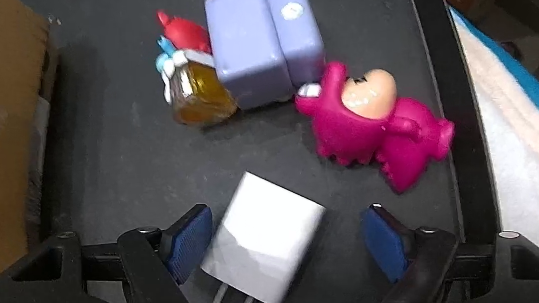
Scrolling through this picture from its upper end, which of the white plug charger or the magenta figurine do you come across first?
the magenta figurine
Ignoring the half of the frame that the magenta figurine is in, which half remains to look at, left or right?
left
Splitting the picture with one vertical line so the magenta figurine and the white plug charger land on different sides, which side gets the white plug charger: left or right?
left
